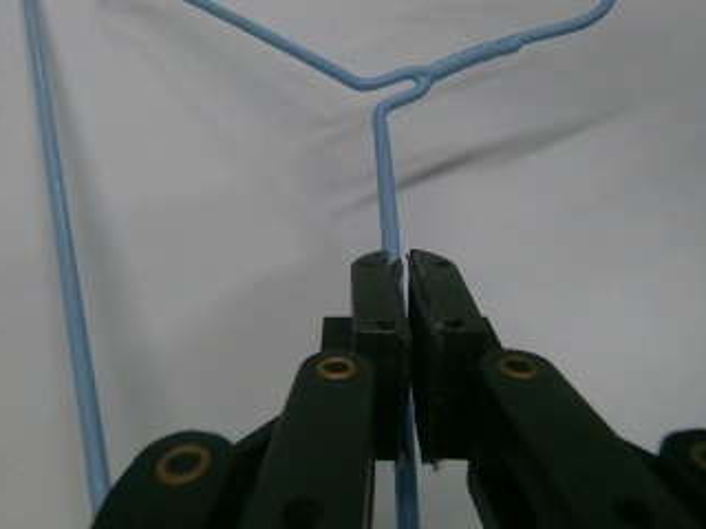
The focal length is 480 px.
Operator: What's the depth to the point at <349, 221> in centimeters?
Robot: 16 centimeters
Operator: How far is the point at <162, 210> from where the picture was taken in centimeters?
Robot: 16 centimeters
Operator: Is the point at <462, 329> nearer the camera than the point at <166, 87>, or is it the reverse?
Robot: the point at <462, 329>
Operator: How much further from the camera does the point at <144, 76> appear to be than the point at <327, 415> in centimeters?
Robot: 13 centimeters
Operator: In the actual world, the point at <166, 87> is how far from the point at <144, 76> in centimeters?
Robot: 1 centimeter
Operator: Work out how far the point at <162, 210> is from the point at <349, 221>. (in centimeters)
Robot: 6 centimeters
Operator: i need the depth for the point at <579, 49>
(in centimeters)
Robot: 22 centimeters
